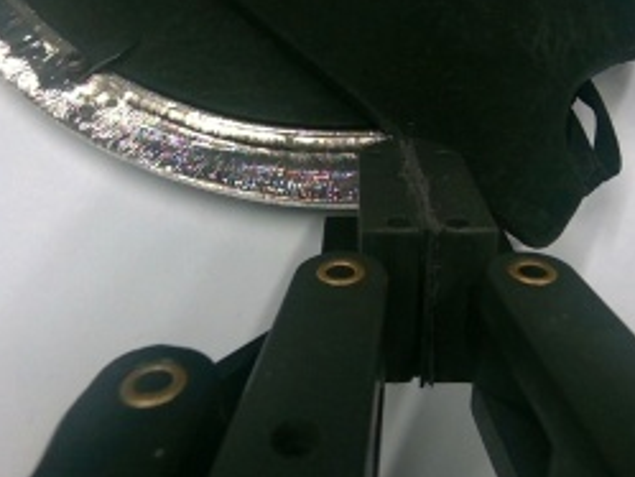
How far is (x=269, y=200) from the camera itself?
0.101m

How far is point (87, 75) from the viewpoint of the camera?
0.110 metres

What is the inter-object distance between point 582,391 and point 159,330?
7.5 centimetres

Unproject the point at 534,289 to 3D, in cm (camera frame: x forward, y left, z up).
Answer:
(7.0, -2.8, -0.7)

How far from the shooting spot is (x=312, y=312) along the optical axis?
0.070m

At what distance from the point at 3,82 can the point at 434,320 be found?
11.2 cm

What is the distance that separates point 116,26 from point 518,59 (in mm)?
83

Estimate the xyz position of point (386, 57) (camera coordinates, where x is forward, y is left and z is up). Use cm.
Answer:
(11.0, -1.4, 3.7)

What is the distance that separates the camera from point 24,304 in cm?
10.8

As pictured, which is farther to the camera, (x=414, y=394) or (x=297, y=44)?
(x=297, y=44)

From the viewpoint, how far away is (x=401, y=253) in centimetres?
8.1

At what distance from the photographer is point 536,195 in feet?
0.299

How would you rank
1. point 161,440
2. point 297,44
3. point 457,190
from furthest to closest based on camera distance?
1. point 297,44
2. point 457,190
3. point 161,440

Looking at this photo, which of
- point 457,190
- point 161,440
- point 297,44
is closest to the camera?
point 161,440

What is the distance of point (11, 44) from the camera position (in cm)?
12.5

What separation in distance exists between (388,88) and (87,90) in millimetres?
58

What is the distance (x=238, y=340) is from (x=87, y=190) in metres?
0.046

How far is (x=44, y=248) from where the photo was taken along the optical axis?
0.113 metres

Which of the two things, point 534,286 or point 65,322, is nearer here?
point 534,286

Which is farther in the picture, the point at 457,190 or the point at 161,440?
the point at 457,190

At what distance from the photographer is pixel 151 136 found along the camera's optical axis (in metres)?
0.105

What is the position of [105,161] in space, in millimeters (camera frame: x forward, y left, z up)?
(117, 43, 16)

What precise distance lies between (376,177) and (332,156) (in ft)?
0.041
